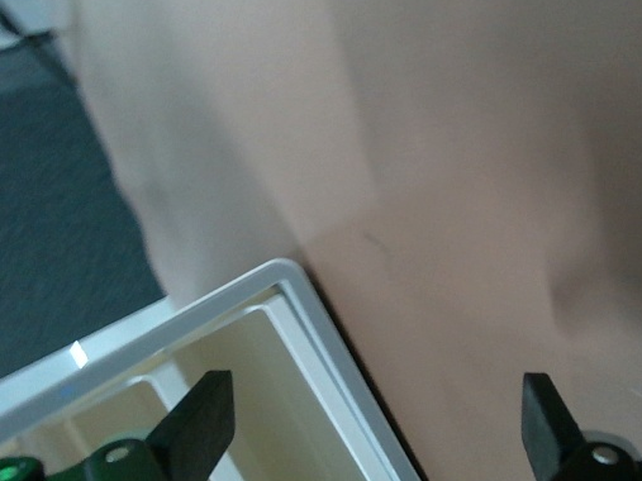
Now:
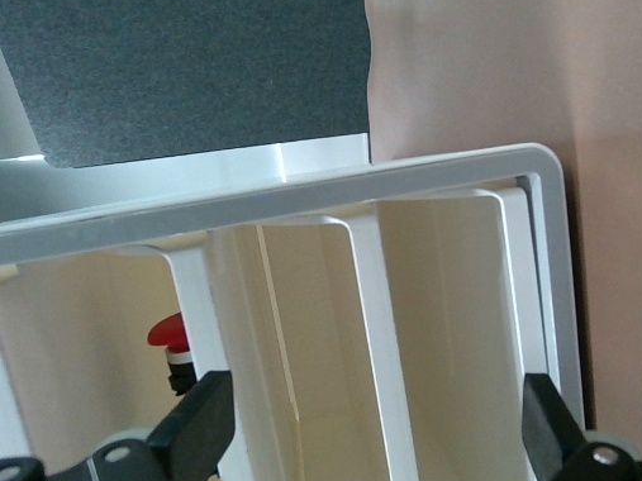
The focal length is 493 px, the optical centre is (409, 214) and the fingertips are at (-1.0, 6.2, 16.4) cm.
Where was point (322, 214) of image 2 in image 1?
[126, 377]
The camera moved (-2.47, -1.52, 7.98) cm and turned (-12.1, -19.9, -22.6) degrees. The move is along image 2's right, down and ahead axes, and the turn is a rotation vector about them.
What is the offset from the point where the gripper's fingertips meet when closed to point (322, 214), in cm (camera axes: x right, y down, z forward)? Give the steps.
In image 1: (126, 377)
Lens distortion: small
Corrected for the turn = (126, 377) rotated by (12.1, 19.9, 22.6) degrees = (309, 185)
Parallax in y = 185 - 214 = -29 px
Pixels from centre = 185 - 214 = -29 px
Depth = (focal length · move down - pixels from centre · move ahead) / parallax = (493 · (-1.52) - (-29) · 7.98) / (-29) = (-749.36 - (-231.42)) / (-29) = -517.94 / (-29) = 17.9 cm
Right of the camera = (x - centre x) · depth / focal length = (322 - 409) · 17.9 / 493 = -3.2 cm
Down from the camera = (y - centre y) · depth / focal length = (214 - 214) · 17.9 / 493 = 0.0 cm
From the fingertips = (right, down, depth) - fingertips = (-3.2, 0.0, 17.9) - (-1.0, 6.2, 16.4) = (-2.2, -6.2, 1.5) cm
Between the fingers? no
